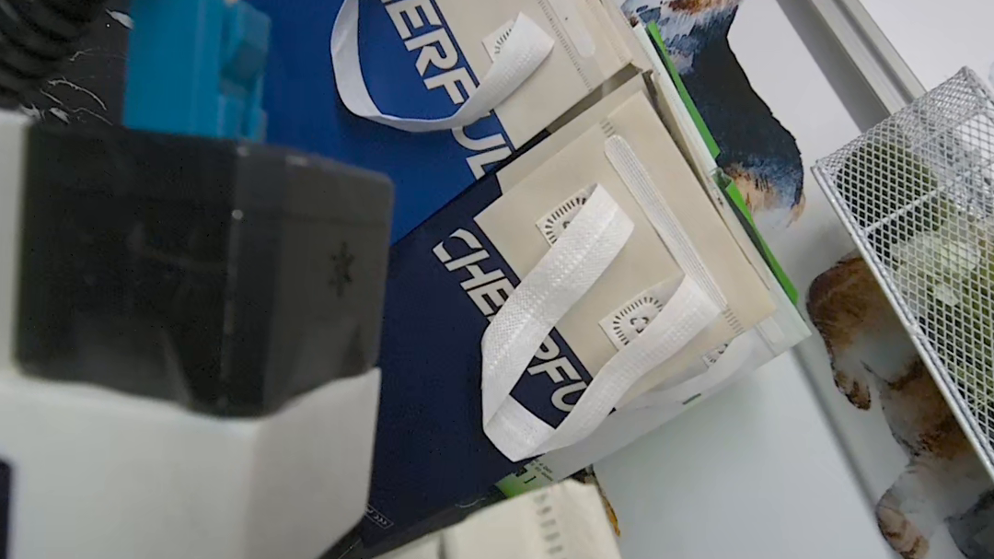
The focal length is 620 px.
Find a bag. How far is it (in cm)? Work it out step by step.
Position in the image: (574, 288)
Opposite edges: (448, 206), (589, 433)
Span in the image = √((589 − 448)² + (433 − 206)²) = 267 px
True span ≈ 11.9 cm
Distance = focal length × true span ÷ span in the image = 620 × 11.9 ÷ 267 = 27.6 cm
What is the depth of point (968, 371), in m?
0.369
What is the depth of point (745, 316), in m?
0.289
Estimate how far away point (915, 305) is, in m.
0.389
